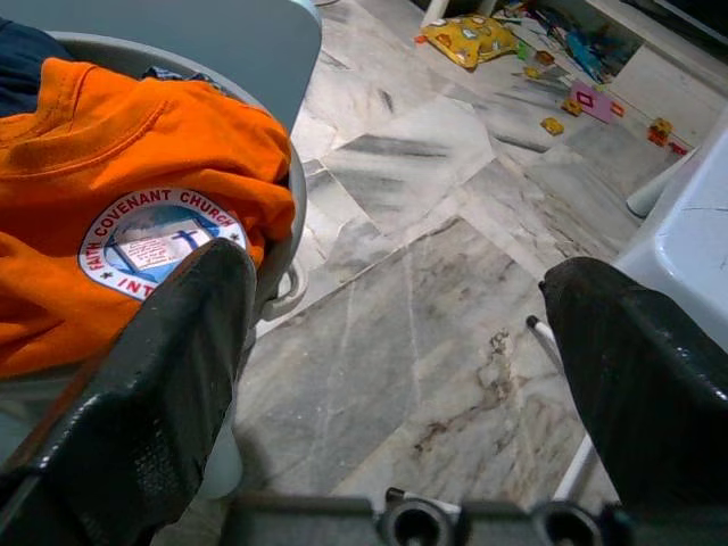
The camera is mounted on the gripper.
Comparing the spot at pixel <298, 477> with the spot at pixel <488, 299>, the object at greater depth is the spot at pixel <488, 299>.
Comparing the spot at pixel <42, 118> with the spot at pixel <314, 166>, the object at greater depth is the spot at pixel <314, 166>.
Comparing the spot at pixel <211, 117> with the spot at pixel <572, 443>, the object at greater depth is the spot at pixel <572, 443>.
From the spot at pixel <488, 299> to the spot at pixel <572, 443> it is 13.7 inches.
